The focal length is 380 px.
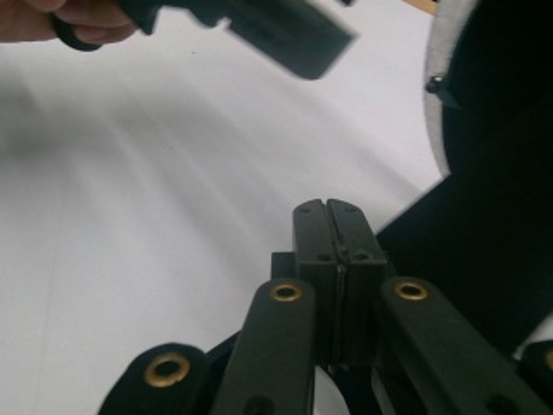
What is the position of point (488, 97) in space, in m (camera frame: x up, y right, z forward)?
(0.039, 0.076, 0.131)

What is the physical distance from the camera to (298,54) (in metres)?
0.139

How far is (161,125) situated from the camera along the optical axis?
244 mm

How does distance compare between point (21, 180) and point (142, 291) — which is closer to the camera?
point (142, 291)

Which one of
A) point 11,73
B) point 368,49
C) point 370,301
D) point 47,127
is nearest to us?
point 370,301

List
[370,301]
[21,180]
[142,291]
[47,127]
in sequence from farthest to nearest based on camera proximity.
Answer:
[47,127]
[21,180]
[142,291]
[370,301]

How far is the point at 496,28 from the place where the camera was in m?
0.119

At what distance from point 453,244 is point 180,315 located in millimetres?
114

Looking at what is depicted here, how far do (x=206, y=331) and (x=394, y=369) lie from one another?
10.5cm

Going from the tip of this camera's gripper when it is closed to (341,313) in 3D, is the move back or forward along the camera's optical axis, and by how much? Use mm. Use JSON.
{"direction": "back", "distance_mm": 33}

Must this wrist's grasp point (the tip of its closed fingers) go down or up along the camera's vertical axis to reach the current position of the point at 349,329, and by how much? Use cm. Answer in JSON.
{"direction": "down", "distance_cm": 1.9}

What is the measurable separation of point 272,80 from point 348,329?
0.250 metres

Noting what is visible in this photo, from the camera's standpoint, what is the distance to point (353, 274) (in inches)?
2.93

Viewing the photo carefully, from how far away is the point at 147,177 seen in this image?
0.212 m

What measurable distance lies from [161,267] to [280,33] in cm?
11.2

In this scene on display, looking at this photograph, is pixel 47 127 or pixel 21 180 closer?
pixel 21 180

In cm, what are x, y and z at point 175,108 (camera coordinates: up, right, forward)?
(6.8, -6.8, 25.8)

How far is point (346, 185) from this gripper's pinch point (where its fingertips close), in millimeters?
114

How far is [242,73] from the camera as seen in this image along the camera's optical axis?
296mm

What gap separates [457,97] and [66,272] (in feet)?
0.580

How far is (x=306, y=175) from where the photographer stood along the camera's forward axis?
224 millimetres

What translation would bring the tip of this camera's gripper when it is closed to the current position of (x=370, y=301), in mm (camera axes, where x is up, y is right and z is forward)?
(-12, 5, -38)

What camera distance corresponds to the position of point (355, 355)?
0.257ft

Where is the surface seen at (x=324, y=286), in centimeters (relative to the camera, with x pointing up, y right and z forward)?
(-1.6, 1.0, 7.7)

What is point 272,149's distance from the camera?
0.778 feet

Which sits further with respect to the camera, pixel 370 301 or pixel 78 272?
pixel 78 272

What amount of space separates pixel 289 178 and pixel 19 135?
0.161m
